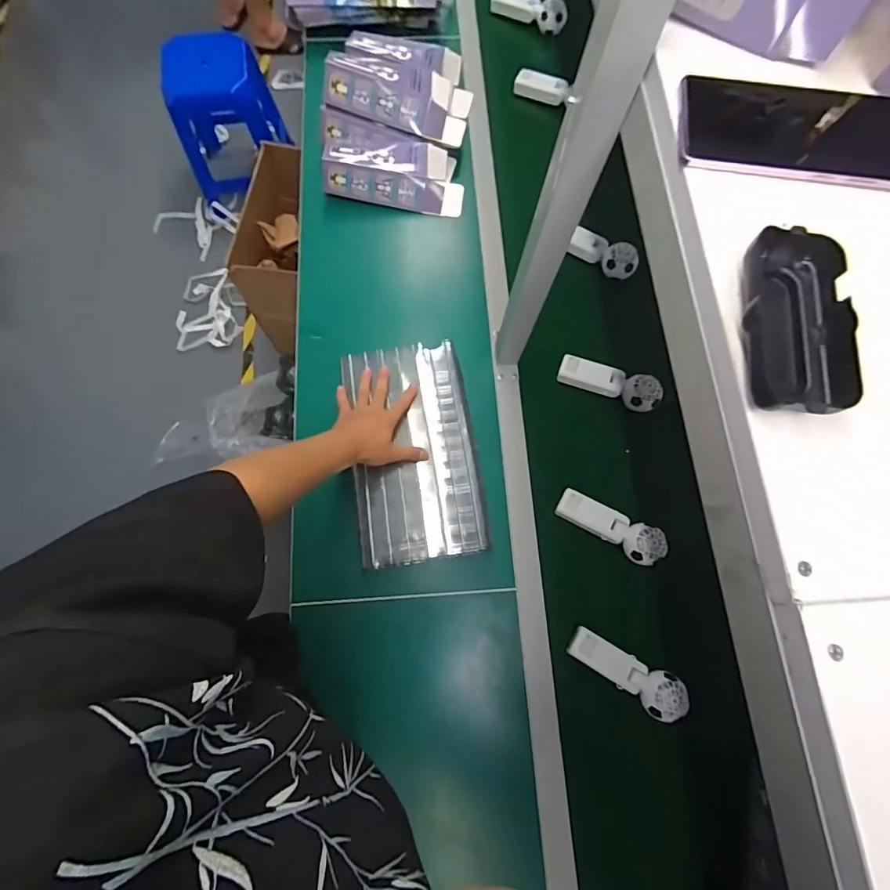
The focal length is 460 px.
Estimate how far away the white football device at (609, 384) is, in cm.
80.4
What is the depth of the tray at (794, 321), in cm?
27.4
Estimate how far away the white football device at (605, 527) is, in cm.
73.3
